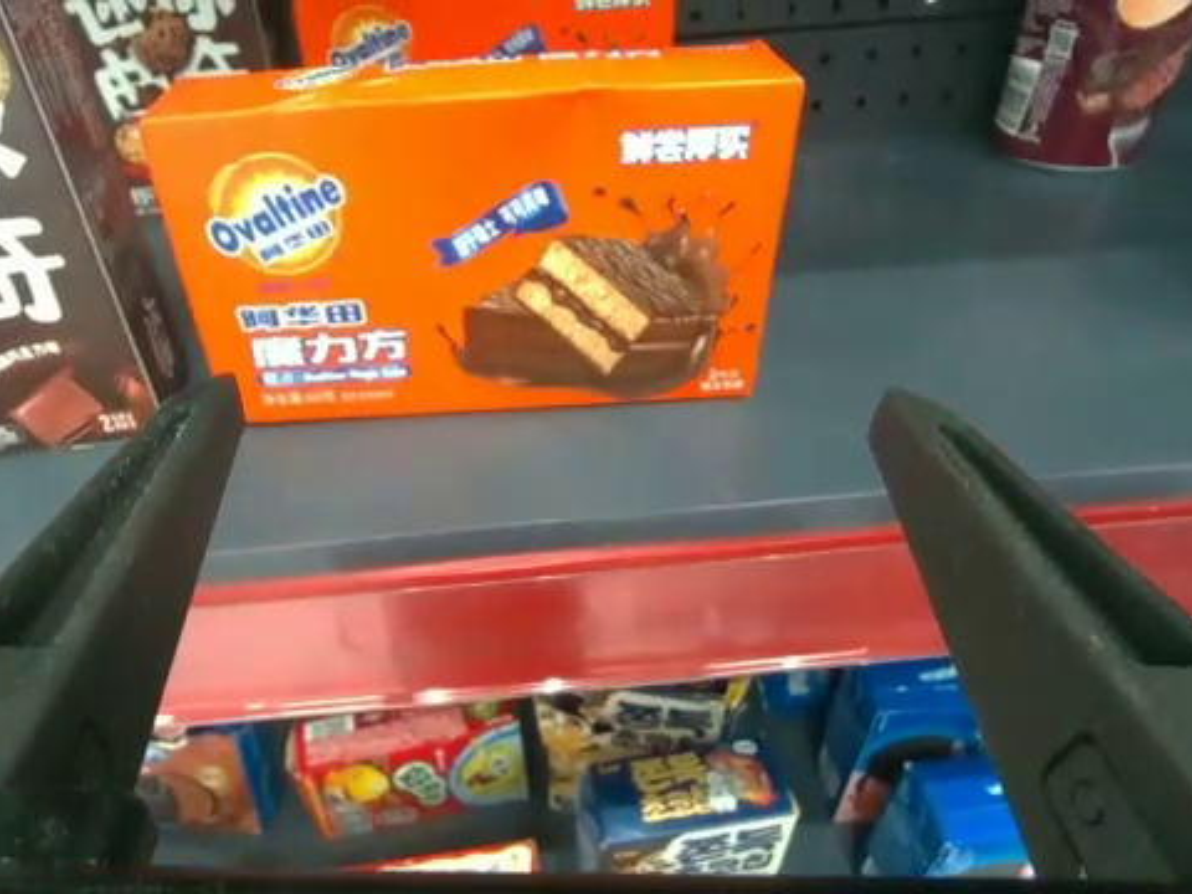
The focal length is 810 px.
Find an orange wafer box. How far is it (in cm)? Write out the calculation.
Location: (468, 224)
Edges: (174, 252), (782, 218)
Size in pixels = sqrt((782 - 174)**2 + (252 - 218)**2) = 609 px
True size ~ 17.3 cm
Depth = focal length * true size / size in pixels = 810 * 17.3 / 609 = 23.0 cm
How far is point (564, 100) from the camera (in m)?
0.21
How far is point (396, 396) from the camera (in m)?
0.27
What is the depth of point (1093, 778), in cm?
7.8
